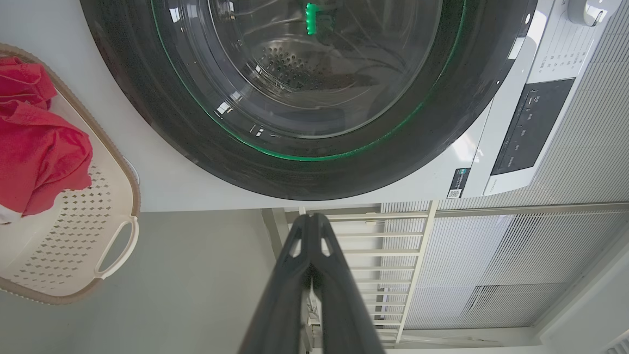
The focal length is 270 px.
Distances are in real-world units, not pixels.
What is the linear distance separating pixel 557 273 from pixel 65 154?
3.119 metres

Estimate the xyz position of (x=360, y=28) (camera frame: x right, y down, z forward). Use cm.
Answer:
(6.1, -19.4, 35.8)

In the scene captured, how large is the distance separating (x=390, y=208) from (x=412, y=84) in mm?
1624

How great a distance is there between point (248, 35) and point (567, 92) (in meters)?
0.485

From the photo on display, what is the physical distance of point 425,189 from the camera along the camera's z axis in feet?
1.640

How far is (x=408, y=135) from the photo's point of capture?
386 mm

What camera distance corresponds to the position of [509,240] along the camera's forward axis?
1958 mm

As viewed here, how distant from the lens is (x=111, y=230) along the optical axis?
1.473 ft

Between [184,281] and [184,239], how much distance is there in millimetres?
139

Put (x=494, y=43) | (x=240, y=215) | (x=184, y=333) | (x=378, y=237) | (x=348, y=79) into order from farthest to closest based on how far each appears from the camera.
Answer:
(x=378, y=237) > (x=240, y=215) > (x=184, y=333) > (x=348, y=79) > (x=494, y=43)

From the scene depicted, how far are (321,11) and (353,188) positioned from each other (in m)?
0.255

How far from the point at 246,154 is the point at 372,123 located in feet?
0.651

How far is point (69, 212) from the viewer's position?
46.5cm

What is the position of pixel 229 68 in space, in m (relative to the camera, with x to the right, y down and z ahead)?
(-0.125, -0.162, 0.405)

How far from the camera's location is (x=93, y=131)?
412mm

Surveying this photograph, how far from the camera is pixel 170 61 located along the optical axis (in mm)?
348

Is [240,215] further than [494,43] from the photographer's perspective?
Yes

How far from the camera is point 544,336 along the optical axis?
248.4 cm

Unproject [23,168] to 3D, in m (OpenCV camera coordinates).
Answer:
(-0.348, -0.012, 0.298)

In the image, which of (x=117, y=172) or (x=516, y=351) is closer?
(x=117, y=172)

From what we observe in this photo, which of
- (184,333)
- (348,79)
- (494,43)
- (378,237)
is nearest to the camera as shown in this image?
(494,43)

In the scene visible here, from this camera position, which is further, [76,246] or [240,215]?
[240,215]

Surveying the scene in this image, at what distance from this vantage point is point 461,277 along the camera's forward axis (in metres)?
2.210
